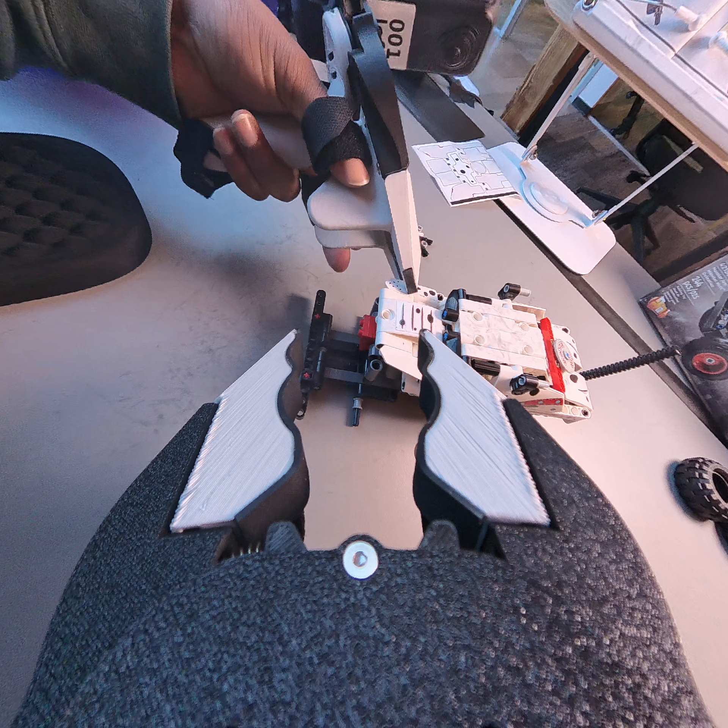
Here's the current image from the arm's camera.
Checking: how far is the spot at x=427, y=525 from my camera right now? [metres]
0.206

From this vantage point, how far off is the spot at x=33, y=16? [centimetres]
13.9

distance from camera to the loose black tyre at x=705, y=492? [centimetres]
27.6

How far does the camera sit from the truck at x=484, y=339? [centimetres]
18.1

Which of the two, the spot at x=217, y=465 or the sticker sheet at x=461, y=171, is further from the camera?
sticker sheet at x=461, y=171

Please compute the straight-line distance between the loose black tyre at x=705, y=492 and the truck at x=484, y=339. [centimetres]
28.7

